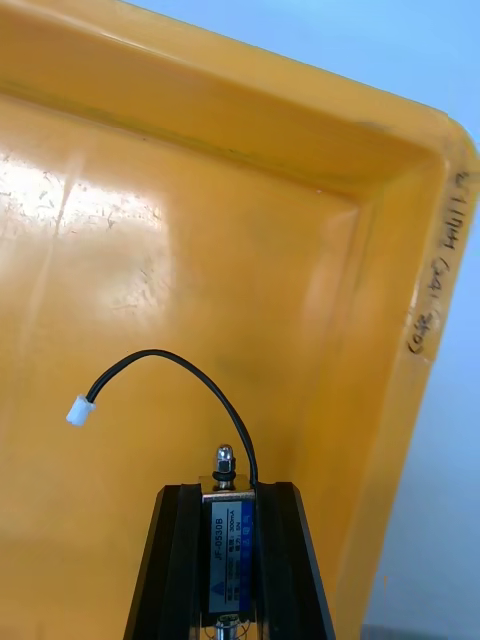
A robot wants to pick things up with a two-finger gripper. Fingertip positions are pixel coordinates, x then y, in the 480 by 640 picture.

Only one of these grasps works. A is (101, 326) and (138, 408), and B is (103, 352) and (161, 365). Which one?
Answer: A

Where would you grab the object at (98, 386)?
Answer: [[120, 321], [143, 397]]

